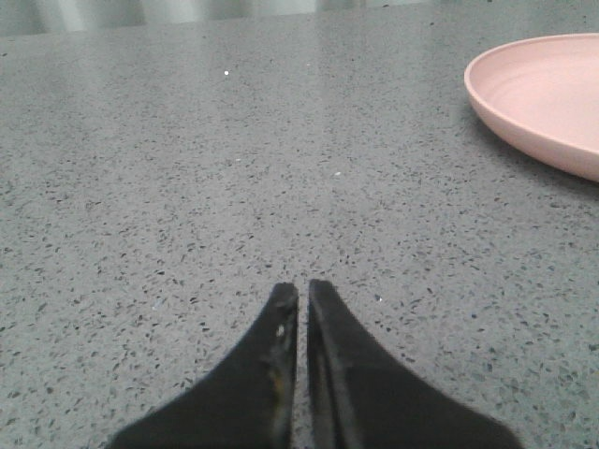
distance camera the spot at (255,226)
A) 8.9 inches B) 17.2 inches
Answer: A
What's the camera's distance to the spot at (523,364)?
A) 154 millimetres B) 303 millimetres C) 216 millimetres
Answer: A
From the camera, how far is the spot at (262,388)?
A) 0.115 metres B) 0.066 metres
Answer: B
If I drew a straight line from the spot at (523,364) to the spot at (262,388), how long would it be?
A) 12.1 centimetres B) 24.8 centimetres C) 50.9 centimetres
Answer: A
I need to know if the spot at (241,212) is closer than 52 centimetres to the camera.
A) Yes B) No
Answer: A
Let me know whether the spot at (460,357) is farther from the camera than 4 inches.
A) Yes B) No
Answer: A
